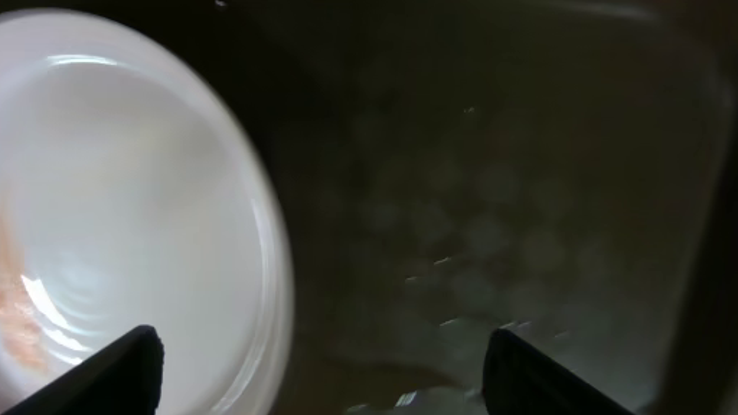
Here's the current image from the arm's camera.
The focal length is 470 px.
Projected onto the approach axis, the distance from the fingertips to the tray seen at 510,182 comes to 67 mm.
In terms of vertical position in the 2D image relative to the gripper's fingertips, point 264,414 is further down.
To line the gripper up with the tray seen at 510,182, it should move 62 mm right and 7 mm up.
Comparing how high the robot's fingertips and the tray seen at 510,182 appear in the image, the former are lower.
